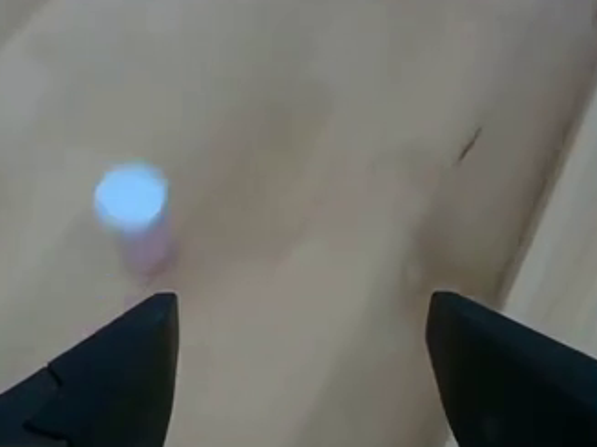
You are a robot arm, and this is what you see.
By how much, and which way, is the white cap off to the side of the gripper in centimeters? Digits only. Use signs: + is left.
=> 5.4
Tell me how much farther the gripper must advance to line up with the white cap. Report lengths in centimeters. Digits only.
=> 12.2
